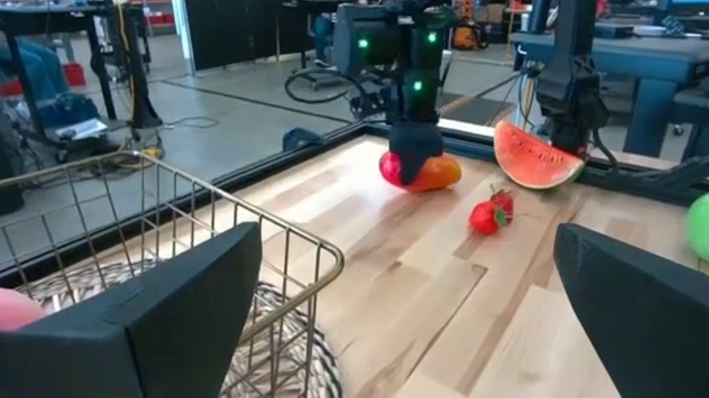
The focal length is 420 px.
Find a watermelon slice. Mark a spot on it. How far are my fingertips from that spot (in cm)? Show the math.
Where the fingertips would meet: pixel (411, 241), depth ≈ 11.0 cm
Watermelon slice: pixel (538, 165), depth ≈ 60.4 cm
Forward = object depth − fingertip depth = 60.4 − 11.0 = 49.4 cm
Right of the fingertips ≈ 22.8 cm
Down from the fingertips ≈ -2.2 cm
Distance = √(forward² + right² + down²) = √(49.4² + 22.8² + (-2.2)²) = 54.5 cm
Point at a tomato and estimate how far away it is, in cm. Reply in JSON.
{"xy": [439, 175], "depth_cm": 58.7}
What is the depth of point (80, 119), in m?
3.17
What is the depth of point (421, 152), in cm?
53.4
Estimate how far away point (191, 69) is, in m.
5.21
